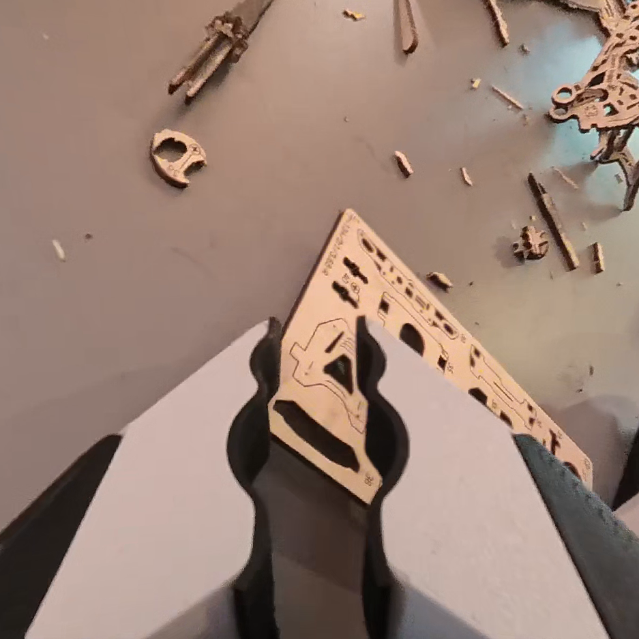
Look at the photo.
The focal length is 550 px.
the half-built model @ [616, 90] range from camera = 337 mm
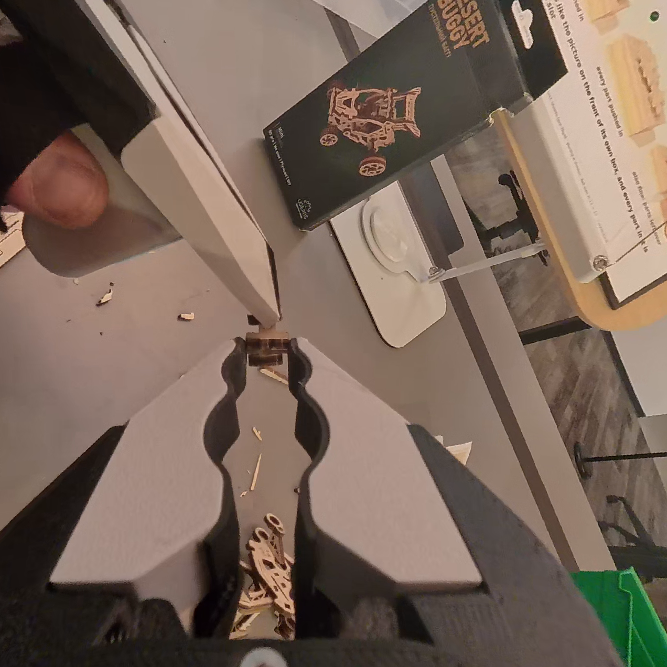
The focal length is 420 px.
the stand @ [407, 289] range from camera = 509 mm
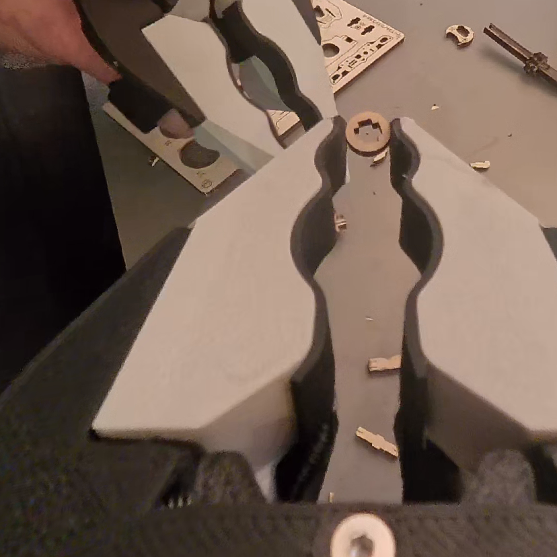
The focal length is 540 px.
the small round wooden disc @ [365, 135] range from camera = 141 mm
